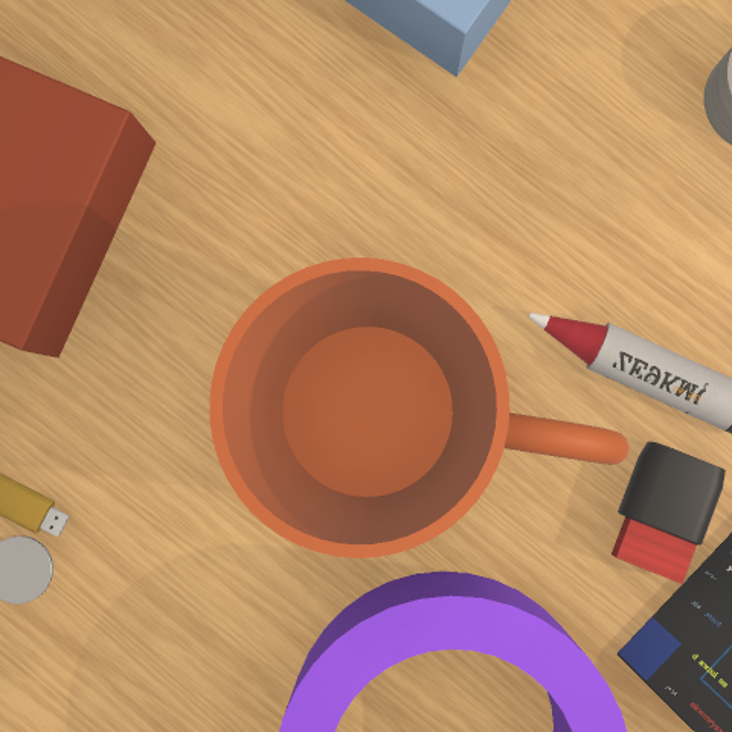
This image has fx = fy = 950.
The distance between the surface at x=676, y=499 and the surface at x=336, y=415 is 12 cm.
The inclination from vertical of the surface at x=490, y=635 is 90 deg.
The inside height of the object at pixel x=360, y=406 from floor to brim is 9 cm.
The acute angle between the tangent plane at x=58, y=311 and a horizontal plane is 90 deg.
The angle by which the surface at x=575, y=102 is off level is 0 deg.
